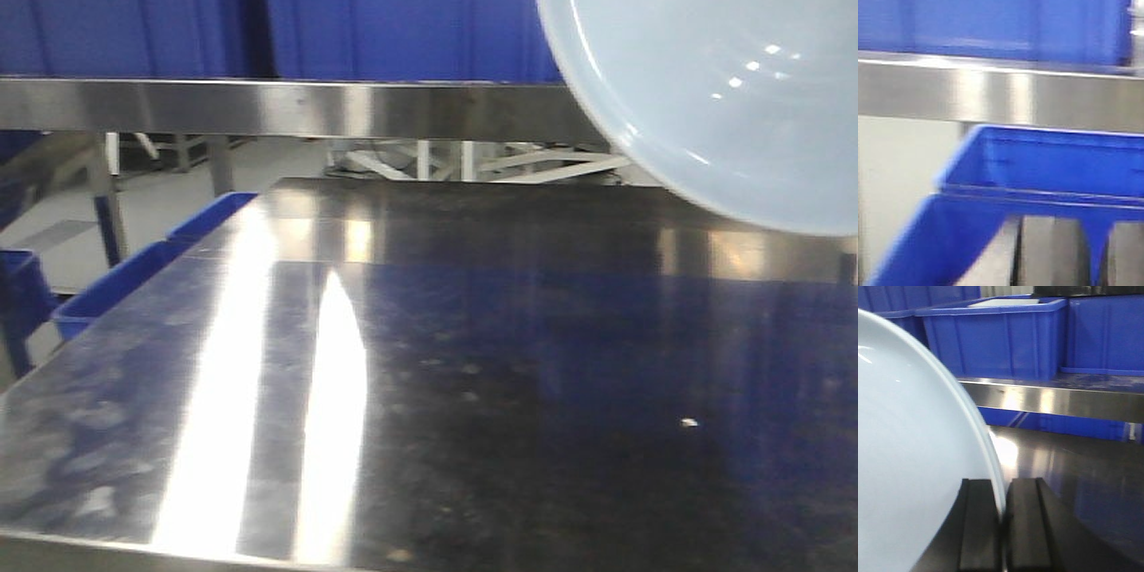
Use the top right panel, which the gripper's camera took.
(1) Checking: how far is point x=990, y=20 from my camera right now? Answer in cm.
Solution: 70 cm.
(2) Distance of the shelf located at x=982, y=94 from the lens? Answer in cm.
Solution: 69 cm.
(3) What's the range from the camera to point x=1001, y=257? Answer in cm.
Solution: 11 cm.
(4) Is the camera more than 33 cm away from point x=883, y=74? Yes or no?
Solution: Yes.
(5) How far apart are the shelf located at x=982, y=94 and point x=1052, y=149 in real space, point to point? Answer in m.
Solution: 0.86 m.
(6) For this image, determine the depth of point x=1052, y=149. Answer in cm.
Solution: 153 cm.
